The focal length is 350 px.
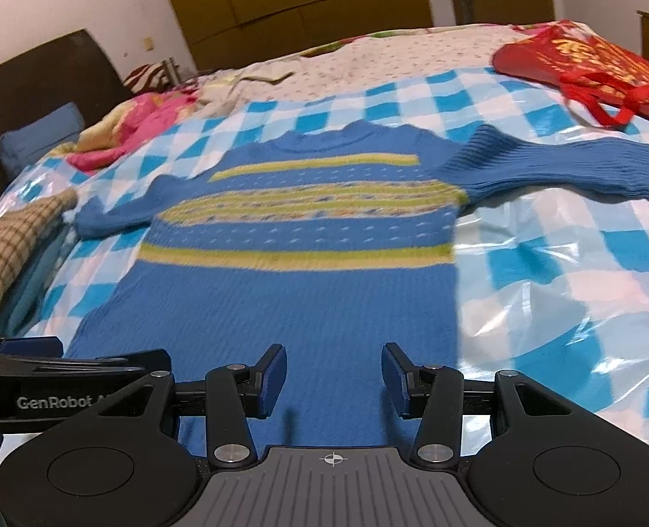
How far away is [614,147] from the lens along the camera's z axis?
0.845 feet

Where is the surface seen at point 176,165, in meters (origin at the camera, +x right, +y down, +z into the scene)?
(-0.254, -0.167, 0.539)

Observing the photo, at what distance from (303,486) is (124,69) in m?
2.12

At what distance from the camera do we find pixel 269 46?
6.507 ft

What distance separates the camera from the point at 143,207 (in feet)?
1.43

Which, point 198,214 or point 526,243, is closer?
point 526,243

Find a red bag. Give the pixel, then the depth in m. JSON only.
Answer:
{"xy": [599, 71], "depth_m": 0.369}

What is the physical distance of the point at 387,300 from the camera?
0.22 meters

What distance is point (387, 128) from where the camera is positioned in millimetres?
418

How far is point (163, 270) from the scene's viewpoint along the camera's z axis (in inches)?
12.52

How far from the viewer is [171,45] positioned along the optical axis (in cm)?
185.2

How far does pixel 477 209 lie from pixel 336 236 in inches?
4.94

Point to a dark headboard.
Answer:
(32, 82)

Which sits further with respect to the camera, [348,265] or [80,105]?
[80,105]

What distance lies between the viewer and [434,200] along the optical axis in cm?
29.0

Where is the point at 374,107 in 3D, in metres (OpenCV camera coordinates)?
(0.077, -0.244, 0.499)

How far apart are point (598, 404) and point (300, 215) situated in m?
0.28

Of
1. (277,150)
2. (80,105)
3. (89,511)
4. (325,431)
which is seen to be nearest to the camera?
(89,511)

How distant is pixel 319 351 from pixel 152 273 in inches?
8.30
